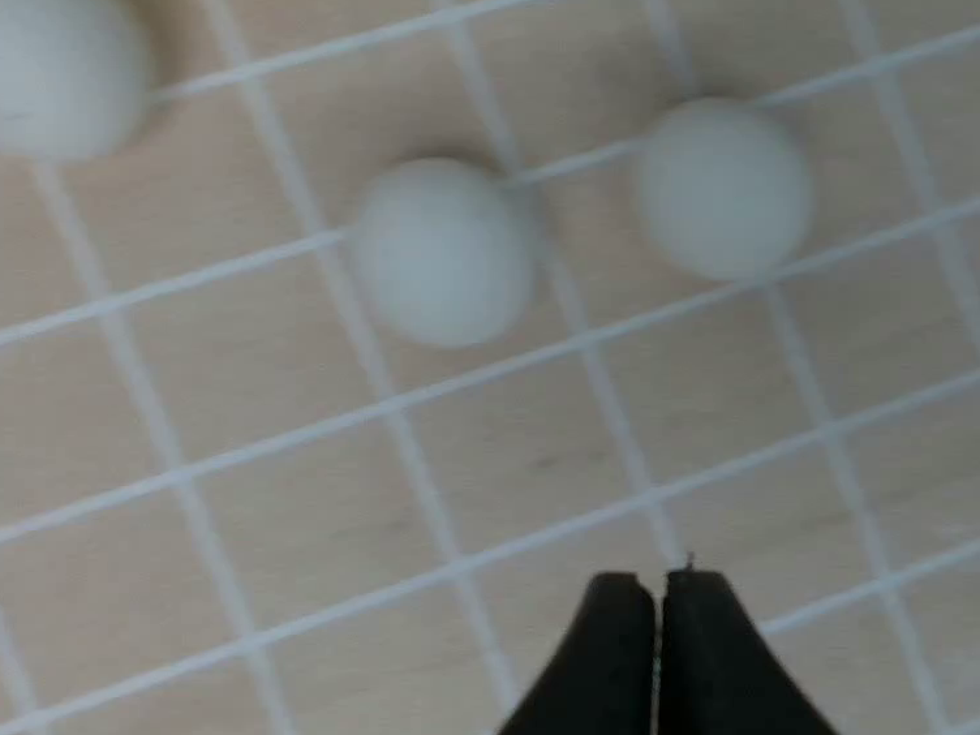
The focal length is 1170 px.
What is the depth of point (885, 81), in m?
0.293
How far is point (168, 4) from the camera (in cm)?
25.9
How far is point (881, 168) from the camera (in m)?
0.292
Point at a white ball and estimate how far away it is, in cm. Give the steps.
Pixel: (725, 188)
Edge pixels: (725, 100), (725, 280)
Span in pixels = 280 - 100 = 180 px
Real span ≈ 3.9 cm
Depth = focal length · real span / span in pixels = 1170 · 3.9 / 180 = 25.4 cm
